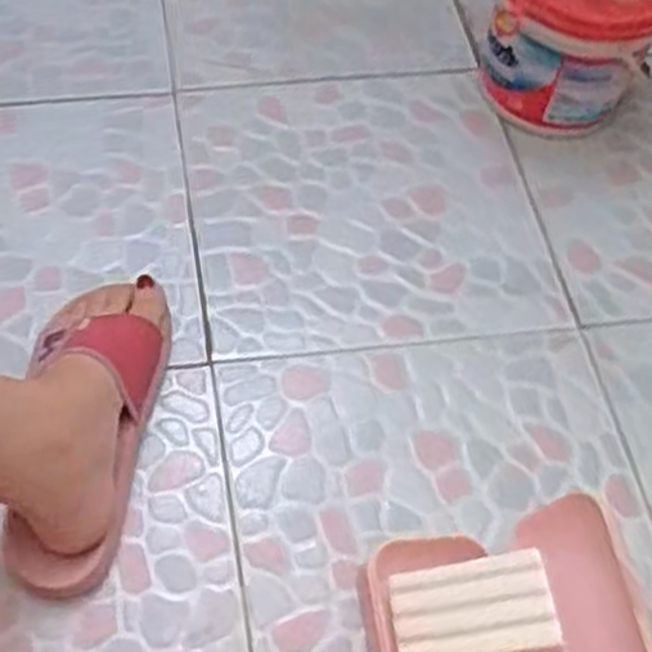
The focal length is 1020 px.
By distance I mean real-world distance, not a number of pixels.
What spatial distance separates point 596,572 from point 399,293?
273 mm

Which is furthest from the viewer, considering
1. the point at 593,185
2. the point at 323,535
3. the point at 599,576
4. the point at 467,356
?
the point at 593,185

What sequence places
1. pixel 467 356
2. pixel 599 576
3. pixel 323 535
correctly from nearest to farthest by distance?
1. pixel 599 576
2. pixel 323 535
3. pixel 467 356

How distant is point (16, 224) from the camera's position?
821 mm

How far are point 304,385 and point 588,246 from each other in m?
0.275

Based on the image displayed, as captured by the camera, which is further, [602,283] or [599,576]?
[602,283]

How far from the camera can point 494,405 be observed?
2.588 feet

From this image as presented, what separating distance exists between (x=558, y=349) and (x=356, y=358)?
15.8 centimetres

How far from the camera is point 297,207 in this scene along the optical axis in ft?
2.812

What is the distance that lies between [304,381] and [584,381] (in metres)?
0.214

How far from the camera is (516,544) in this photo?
0.675 metres

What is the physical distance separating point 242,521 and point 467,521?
15.8cm

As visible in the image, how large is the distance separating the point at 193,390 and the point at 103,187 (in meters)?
0.215

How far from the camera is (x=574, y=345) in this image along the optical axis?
815 millimetres

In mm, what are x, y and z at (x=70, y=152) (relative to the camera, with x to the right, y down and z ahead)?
(-224, -152, 868)

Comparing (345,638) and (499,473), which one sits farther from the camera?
(499,473)

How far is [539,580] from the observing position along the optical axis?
0.645 meters

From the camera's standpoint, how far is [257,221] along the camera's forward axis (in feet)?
2.775

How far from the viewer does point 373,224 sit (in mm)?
853

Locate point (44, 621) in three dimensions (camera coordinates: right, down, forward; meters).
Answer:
(-0.184, 0.193, 0.659)

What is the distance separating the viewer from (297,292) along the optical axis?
815 millimetres

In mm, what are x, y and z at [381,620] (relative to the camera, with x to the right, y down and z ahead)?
(34, 185, 655)

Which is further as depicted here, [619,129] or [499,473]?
[619,129]
